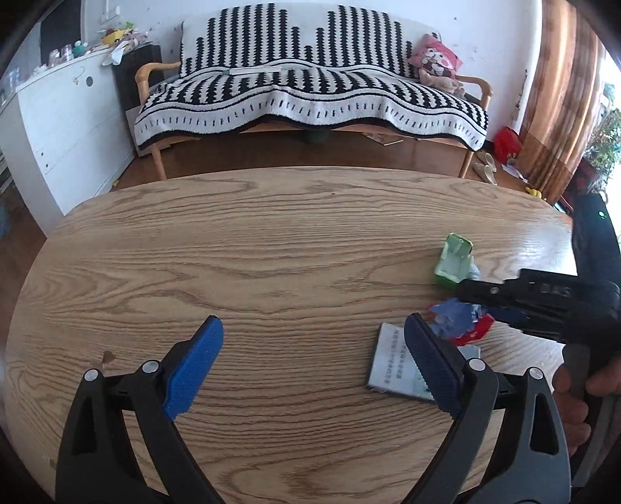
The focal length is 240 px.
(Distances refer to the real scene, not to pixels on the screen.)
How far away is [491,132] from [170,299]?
2.578m

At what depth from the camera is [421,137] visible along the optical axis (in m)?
0.894

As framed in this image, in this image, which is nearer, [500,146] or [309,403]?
[309,403]

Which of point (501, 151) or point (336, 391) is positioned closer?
point (336, 391)

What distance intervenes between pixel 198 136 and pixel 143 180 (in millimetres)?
620

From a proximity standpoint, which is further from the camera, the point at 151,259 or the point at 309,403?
the point at 151,259

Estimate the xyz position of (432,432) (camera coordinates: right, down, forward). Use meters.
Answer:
(0.097, 0.144, 0.132)

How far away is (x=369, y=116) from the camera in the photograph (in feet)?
2.683

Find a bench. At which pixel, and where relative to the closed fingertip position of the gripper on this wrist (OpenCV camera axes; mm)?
(311,97), offset (0, -608, 620)

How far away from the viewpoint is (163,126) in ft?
2.424

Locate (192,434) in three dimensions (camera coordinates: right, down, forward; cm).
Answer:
(-9.1, 14.0, 12.6)

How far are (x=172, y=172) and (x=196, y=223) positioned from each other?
1172 mm

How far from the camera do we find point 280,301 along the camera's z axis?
0.206 metres

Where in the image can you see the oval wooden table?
(272, 248)

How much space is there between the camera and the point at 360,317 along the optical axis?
20.0cm

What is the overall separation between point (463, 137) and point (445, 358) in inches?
47.27

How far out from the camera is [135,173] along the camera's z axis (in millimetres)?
1176

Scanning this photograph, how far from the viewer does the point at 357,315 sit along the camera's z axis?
0.659 feet

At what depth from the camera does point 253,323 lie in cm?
19.1
